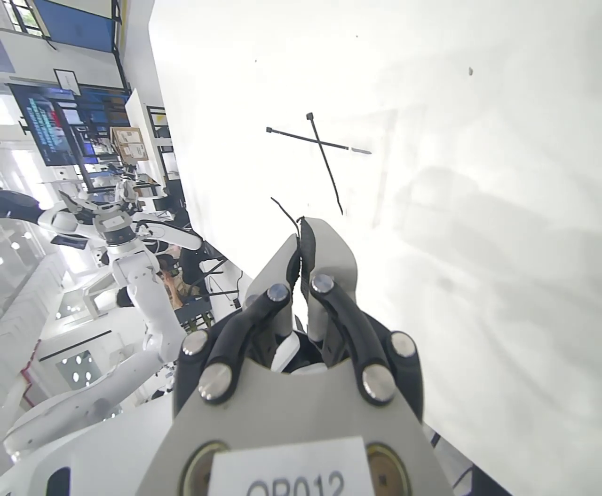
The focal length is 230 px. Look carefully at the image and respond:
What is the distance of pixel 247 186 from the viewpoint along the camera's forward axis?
1.194ft

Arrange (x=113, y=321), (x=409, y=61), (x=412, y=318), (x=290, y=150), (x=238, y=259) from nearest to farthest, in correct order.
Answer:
1. (x=409, y=61)
2. (x=412, y=318)
3. (x=290, y=150)
4. (x=238, y=259)
5. (x=113, y=321)

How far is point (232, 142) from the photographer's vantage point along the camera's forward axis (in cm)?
36.4

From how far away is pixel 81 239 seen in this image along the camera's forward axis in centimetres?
144.0

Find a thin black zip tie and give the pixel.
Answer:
(283, 209)

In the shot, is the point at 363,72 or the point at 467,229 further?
the point at 363,72

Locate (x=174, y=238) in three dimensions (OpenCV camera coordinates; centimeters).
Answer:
(-109.3, 0.2, 177.1)

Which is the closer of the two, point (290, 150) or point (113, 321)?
point (290, 150)

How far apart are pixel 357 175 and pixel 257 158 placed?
0.179m

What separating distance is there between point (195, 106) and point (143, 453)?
66.4cm

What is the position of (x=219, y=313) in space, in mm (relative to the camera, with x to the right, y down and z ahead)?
(-1527, 1371, 3797)

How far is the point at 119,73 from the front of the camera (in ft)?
12.324

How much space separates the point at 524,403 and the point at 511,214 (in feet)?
0.423

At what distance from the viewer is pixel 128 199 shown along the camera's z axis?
20.71 inches

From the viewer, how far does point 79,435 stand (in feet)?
1.261

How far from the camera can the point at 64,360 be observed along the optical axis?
12.871 feet

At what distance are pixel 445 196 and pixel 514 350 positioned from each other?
0.111 metres

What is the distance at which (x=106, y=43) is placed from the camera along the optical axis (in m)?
3.473
